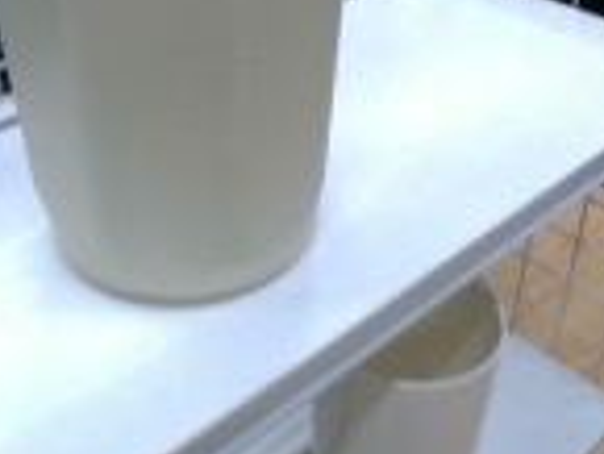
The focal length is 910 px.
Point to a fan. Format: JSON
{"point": null}
